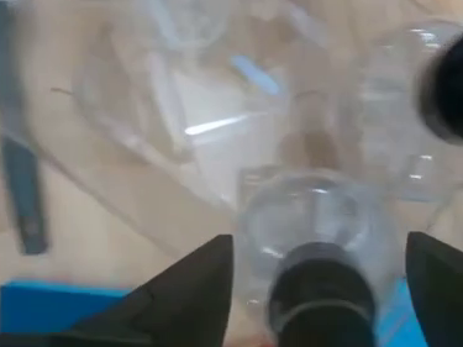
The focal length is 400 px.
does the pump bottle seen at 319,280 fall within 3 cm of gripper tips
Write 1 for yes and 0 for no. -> 1
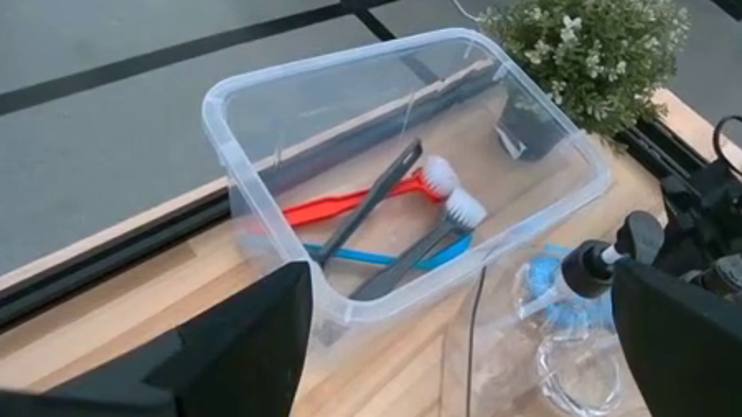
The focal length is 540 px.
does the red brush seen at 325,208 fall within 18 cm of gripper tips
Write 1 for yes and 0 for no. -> 0
